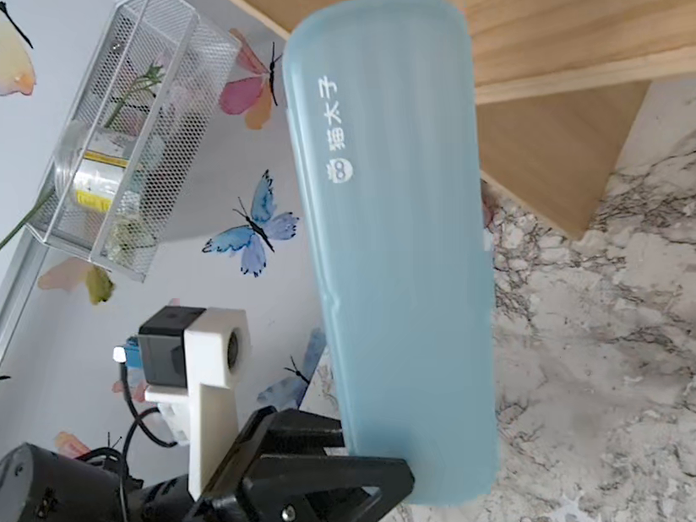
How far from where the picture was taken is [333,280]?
0.24 meters

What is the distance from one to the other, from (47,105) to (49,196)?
0.430ft

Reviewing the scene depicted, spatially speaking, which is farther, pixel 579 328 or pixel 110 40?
pixel 110 40

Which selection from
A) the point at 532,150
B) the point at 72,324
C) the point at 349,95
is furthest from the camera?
the point at 72,324

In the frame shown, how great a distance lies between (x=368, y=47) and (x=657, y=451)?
0.31m

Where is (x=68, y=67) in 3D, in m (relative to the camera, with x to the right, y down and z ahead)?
(-0.340, -0.216, 0.728)

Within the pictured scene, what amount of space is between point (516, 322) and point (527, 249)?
0.232 ft

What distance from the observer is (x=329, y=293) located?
24.1 cm

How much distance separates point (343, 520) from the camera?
0.26 m

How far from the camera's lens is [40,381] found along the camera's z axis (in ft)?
2.42

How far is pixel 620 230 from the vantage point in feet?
1.52

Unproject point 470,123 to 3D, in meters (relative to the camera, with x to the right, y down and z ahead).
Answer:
(0.047, -0.048, 0.222)

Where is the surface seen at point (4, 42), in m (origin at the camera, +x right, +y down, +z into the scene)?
(-0.401, -0.233, 0.700)

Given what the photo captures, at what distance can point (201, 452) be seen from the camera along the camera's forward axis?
0.27 meters

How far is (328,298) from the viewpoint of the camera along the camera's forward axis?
0.791 ft

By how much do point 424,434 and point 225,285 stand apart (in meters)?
0.62

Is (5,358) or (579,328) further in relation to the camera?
(5,358)

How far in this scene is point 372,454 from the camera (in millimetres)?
256

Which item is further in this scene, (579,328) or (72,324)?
(72,324)

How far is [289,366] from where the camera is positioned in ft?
2.89

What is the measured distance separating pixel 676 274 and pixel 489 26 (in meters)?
0.22

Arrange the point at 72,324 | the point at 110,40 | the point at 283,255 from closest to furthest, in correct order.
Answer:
the point at 110,40 → the point at 72,324 → the point at 283,255

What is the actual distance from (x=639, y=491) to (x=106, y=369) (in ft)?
2.19
